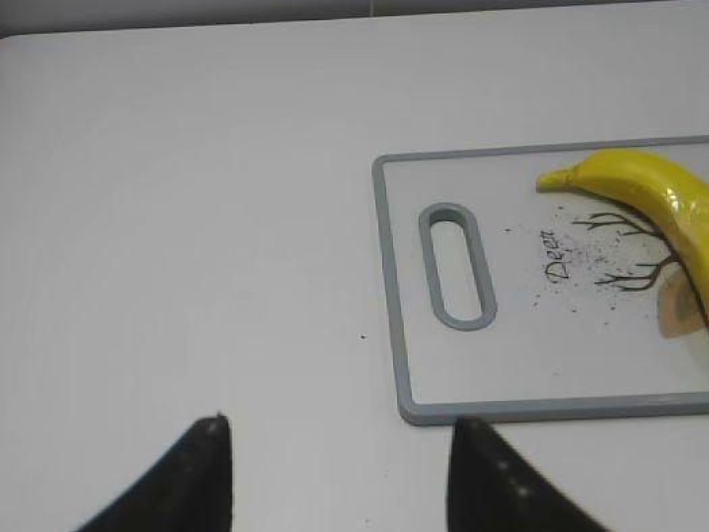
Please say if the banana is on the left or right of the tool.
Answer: right
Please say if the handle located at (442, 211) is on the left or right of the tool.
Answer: right
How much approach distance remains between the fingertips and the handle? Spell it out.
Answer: thirty-six centimetres
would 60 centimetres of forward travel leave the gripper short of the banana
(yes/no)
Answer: no
